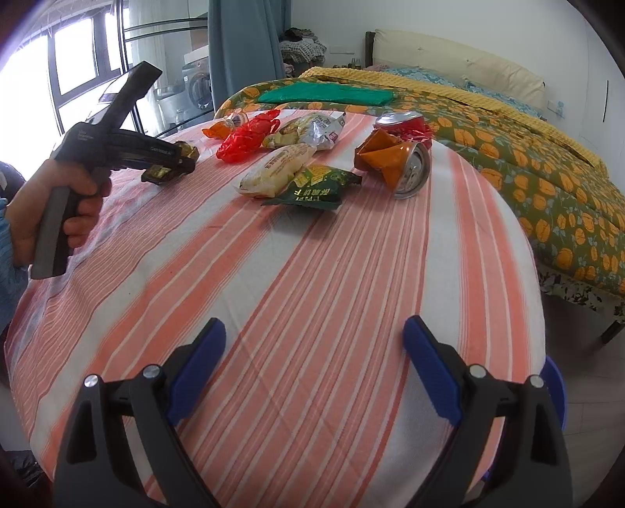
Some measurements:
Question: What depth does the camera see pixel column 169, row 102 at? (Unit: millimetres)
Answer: 2030

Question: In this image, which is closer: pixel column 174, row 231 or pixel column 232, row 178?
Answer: pixel column 174, row 231

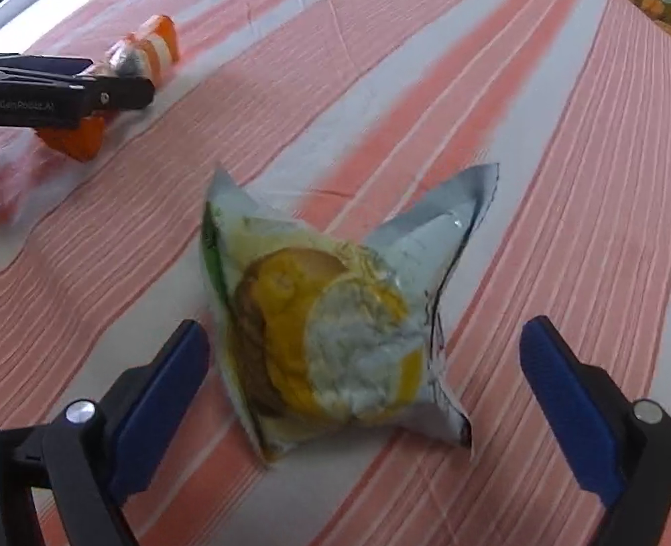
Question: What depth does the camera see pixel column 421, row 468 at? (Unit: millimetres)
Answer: 123

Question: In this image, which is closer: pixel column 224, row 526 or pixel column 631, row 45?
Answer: pixel column 224, row 526

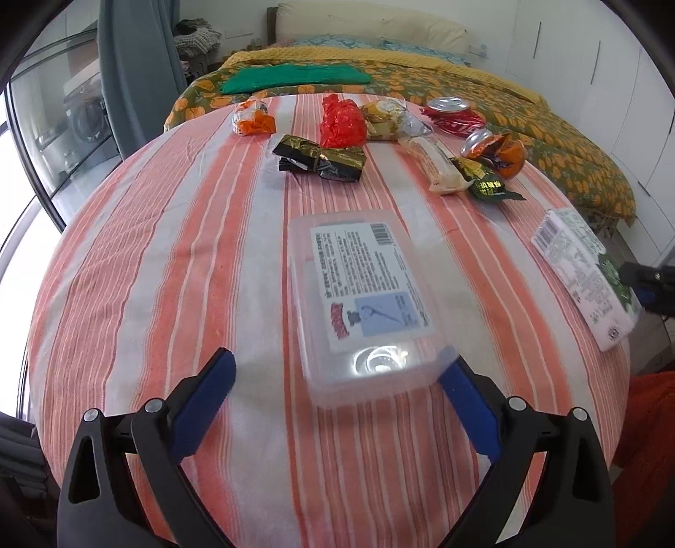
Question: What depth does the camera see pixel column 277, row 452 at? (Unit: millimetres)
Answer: 91

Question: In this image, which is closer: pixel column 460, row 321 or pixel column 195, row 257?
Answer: pixel column 460, row 321

